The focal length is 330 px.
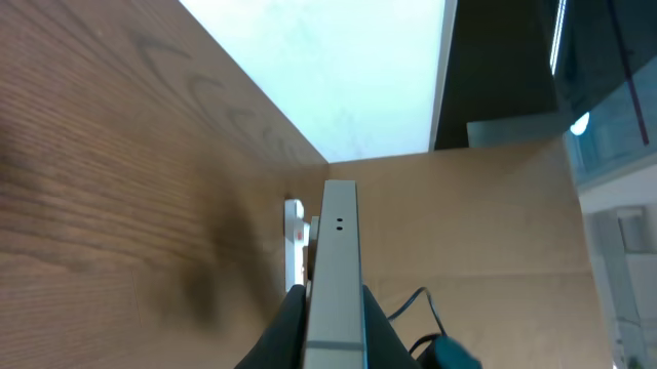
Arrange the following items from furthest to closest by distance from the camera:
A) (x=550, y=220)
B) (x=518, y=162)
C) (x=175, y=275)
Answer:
1. (x=518, y=162)
2. (x=550, y=220)
3. (x=175, y=275)

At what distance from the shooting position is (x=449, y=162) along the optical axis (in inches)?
43.29

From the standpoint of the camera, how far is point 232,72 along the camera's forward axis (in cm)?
58.1

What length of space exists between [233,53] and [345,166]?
0.685 meters

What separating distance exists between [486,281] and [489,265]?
0.046 meters

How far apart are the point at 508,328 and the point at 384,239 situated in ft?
1.418

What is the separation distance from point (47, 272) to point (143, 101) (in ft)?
0.645

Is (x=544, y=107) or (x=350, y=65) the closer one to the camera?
(x=350, y=65)

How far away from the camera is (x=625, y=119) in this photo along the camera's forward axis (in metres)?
2.645

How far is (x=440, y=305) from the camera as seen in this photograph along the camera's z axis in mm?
1004

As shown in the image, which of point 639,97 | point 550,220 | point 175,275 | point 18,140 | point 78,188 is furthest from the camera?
point 639,97

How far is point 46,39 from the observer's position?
10.73 inches

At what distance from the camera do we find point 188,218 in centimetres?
43.2

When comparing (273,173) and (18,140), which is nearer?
(18,140)

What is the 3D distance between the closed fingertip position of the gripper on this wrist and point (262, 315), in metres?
0.574

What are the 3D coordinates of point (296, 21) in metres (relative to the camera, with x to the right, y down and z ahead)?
(-0.053, -0.247, 0.500)

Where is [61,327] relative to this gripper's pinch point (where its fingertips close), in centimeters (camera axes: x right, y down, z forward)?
(-21.6, 8.1, 17.0)

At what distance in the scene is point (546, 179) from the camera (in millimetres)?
1004

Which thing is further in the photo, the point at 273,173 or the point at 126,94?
the point at 273,173

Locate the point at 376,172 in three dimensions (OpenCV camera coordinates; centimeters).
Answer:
(15.7, -4.2, 116.3)

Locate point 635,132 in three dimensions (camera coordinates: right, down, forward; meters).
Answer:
(2.366, -0.405, 2.561)

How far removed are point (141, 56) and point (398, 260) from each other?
90.5 centimetres

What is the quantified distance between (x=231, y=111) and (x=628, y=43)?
348.4 cm

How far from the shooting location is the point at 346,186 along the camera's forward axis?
0.127 metres

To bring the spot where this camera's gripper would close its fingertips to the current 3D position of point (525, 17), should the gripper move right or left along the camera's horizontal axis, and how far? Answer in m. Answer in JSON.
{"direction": "right", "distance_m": 0.435}

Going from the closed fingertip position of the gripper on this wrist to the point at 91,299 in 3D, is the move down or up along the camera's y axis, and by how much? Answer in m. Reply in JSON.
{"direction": "down", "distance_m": 0.068}

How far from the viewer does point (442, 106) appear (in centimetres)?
101.5
